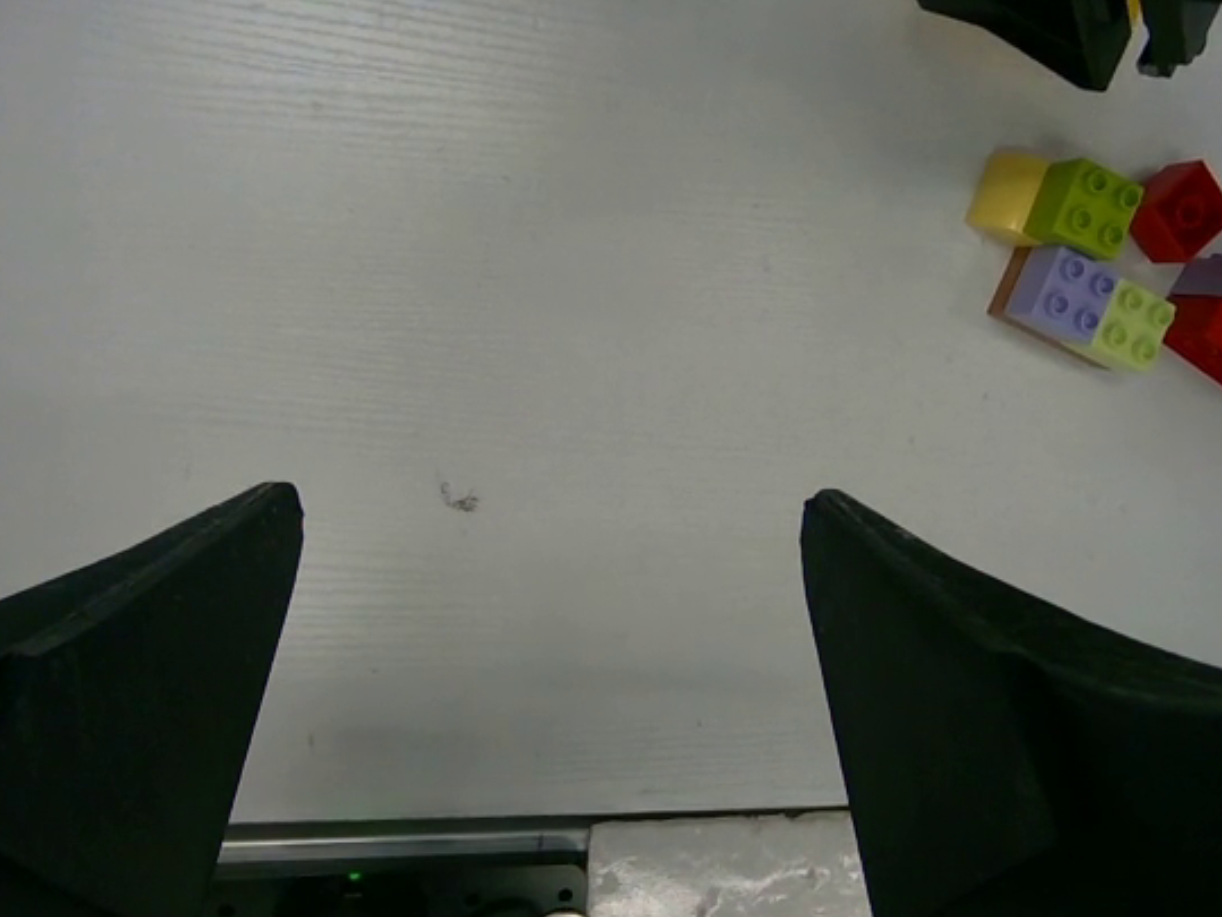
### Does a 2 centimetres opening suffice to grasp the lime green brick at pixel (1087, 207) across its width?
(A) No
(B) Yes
(A)

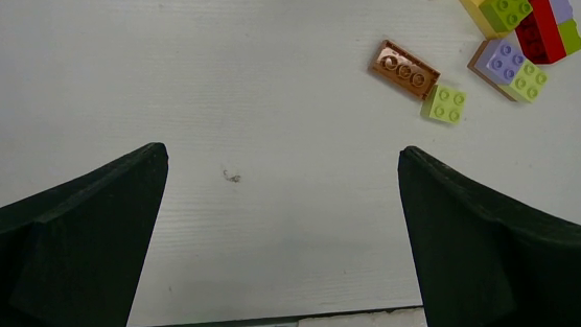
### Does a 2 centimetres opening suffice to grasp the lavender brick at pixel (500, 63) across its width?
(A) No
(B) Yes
(A)

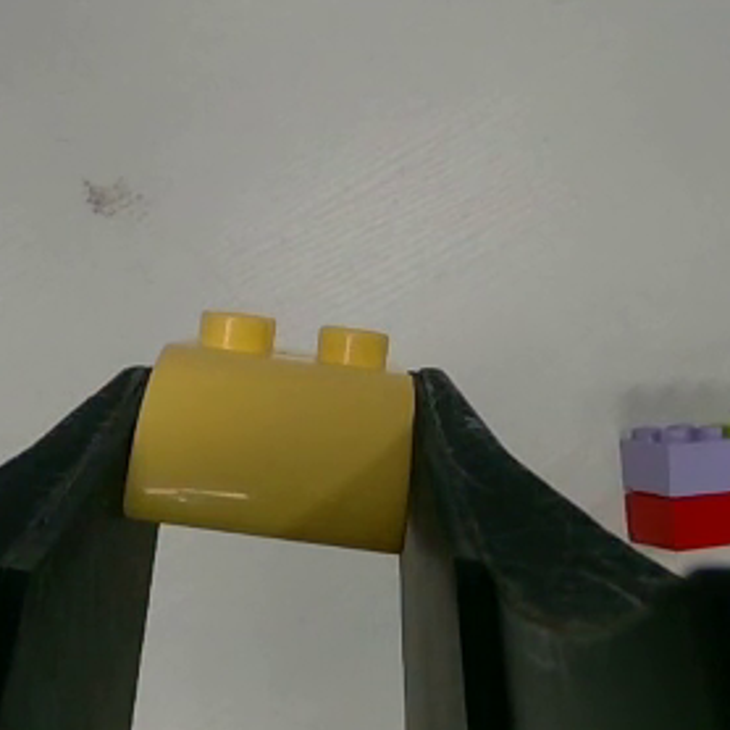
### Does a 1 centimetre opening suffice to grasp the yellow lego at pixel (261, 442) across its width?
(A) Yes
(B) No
(B)

